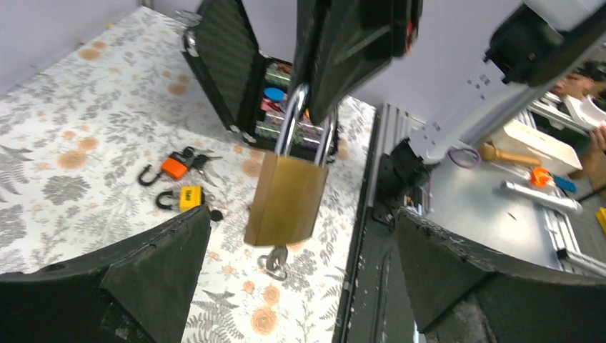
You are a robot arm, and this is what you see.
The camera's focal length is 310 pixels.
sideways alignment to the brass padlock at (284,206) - 0.009 m left.
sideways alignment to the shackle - 0.003 m left.
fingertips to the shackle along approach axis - 0.055 m.
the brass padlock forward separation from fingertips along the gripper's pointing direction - 0.013 m.
